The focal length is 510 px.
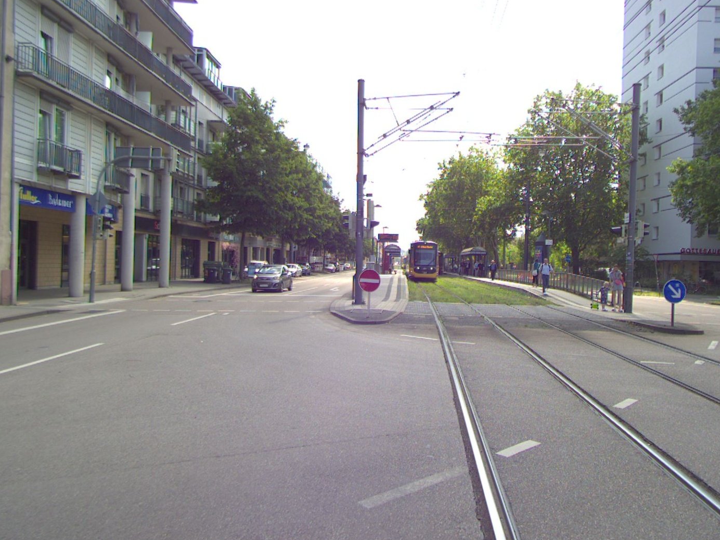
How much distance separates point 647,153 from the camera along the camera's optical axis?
5466 cm

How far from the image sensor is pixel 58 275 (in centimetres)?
2532

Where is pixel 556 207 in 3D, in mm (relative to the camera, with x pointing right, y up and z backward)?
(21300, 6512, -54393)

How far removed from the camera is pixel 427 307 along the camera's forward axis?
17130 millimetres

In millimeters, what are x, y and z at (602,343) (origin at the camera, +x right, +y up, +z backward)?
(4880, -1417, -10143)

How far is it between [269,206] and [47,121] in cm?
1909

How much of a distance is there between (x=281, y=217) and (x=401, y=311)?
2298cm

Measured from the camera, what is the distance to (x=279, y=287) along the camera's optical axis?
90.6 ft

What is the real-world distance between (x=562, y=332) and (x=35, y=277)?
22.7 meters

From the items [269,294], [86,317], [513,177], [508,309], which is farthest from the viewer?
[513,177]

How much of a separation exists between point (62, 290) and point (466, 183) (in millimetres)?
57678

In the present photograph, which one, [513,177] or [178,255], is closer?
[178,255]

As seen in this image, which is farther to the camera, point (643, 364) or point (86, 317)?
point (86, 317)

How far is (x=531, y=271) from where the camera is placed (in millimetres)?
31360

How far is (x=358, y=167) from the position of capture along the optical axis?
18.6m

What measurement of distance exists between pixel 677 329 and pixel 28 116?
20.6 meters

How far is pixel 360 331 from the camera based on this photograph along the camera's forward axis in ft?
37.8

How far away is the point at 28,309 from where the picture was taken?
600 inches

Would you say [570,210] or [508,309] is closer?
[508,309]

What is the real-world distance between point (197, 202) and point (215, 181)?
2.48m

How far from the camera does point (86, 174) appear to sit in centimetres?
2061

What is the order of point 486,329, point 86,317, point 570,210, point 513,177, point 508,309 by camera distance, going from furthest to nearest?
point 513,177 → point 570,210 → point 508,309 → point 86,317 → point 486,329

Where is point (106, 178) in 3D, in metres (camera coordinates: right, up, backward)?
(-10.81, 3.77, -22.31)
